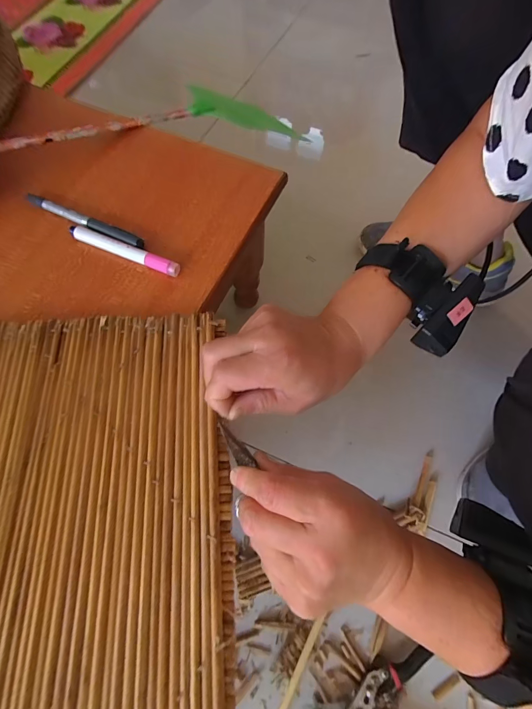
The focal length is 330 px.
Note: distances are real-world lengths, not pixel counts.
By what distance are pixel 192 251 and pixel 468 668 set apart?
373 mm

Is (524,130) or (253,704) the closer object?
(524,130)

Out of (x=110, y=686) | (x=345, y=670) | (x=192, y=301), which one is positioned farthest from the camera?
(x=345, y=670)

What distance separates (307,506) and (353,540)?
1.23 inches

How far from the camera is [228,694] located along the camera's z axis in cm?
20.2

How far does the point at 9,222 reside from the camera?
1.093 ft

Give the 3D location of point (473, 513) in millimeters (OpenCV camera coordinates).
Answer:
(157, 120, 254)

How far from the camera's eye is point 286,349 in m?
0.224

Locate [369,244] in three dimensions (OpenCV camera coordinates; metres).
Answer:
(0.182, -0.192, 0.585)

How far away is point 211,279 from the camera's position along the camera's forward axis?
1.022 feet

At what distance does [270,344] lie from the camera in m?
0.226

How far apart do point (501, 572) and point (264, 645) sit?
30.1cm

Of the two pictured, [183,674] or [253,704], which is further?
[253,704]

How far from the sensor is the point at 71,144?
35.3 centimetres

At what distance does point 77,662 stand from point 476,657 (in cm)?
23.8

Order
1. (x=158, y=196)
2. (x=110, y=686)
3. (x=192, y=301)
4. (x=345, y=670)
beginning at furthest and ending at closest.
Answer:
(x=345, y=670), (x=158, y=196), (x=192, y=301), (x=110, y=686)

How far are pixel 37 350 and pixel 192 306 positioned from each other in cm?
12.7

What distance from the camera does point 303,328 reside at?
25.4 centimetres

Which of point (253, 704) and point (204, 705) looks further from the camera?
point (253, 704)

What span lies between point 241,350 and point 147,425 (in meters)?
0.093

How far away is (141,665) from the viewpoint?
0.199 metres

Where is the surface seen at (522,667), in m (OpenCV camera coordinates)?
(0.144, 0.176, 0.188)

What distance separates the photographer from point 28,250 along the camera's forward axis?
31.9cm
